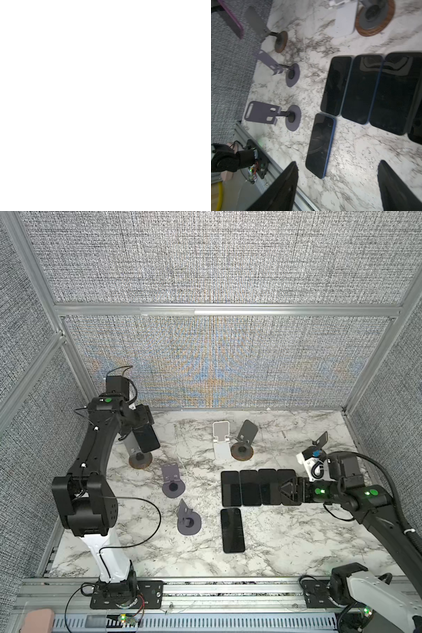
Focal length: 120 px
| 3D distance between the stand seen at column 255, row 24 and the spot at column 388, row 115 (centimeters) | 54.3 |
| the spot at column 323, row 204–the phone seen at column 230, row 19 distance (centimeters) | 52.5 |
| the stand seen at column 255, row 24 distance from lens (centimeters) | 47.6 |
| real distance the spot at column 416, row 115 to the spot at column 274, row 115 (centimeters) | 36.2 |
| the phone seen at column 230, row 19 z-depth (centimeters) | 36.8 |
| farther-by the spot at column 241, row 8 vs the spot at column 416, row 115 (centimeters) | 48.7 |
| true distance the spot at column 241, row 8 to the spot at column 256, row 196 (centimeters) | 82.6 |
